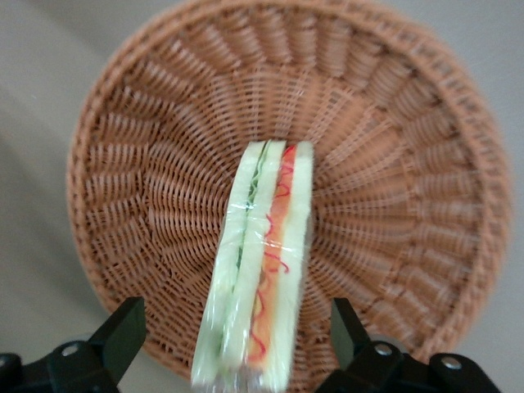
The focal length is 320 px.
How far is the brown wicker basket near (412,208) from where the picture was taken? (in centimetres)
23.4 centimetres
